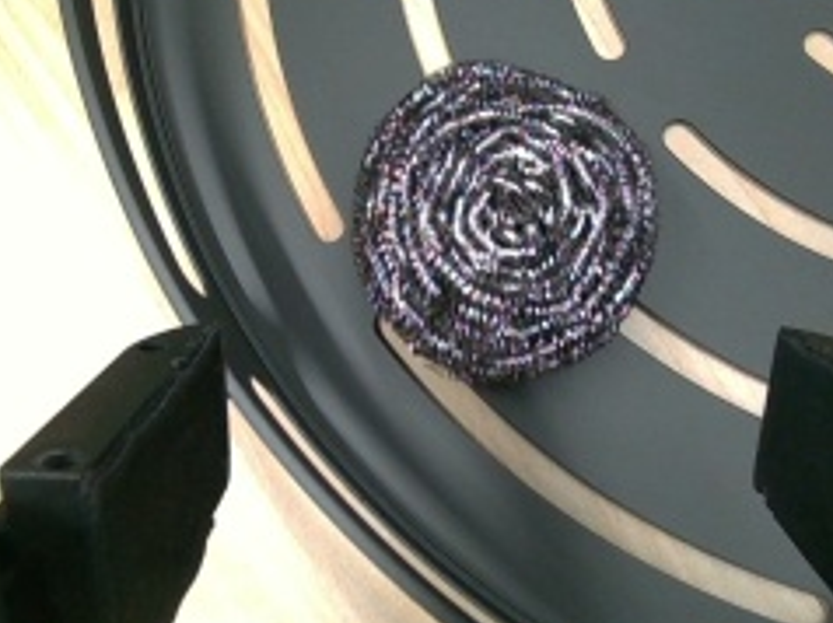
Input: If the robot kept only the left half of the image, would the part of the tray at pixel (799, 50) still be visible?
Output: No.
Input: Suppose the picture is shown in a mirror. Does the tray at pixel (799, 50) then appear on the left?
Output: Yes.
